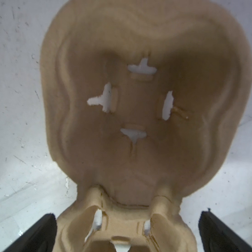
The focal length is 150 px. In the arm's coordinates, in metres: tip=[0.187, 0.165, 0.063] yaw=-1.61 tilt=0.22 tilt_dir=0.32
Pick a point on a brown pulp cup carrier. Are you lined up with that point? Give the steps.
Brown pulp cup carrier: pixel (146, 107)
Spot straight below the gripper: (125, 212)
Error right in the image ≈ 0.015 m
Error up in the image ≈ 0.060 m
Image right, in the arm's axes = (cos(yaw), sin(yaw)) = (cos(-1.61), sin(-1.61)) = (-0.039, -0.999)
Image up, in the arm's axes = (-sin(yaw), cos(yaw)) = (0.999, -0.039)
Move = error right · image right + error up · image up = 0.015 · (-0.039, -0.999) + 0.060 · (0.999, -0.039) = (0.059, -0.017) m
New position = tip + move = (0.187, 0.165) + (0.059, -0.017) = (0.246, 0.148) m
Length of the move = √(0.059² + (-0.017)²) = 0.061 m
Lined up (within 0.02 m)? 0.061 ≥ 0.02, so no
